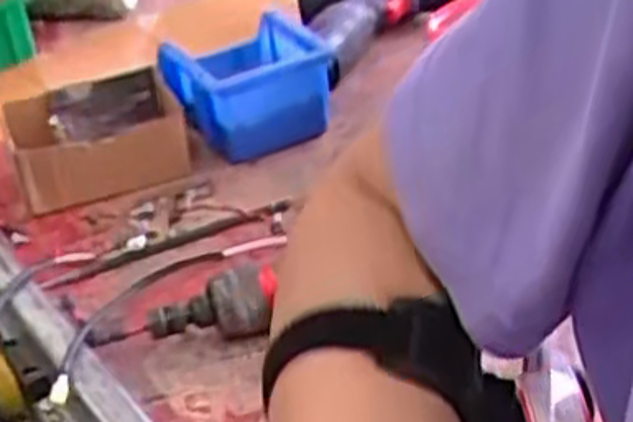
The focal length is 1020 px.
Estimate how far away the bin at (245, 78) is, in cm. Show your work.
Endpoints: (175, 96), (331, 50)
Actual size ≈ 14.0 cm
Size in pixels = √((331 − 175)² + (96 − 50)²) = 163 px
Depth = focal length × actual size ÷ size in pixels = 1020 × 14.0 ÷ 163 = 87.6 cm
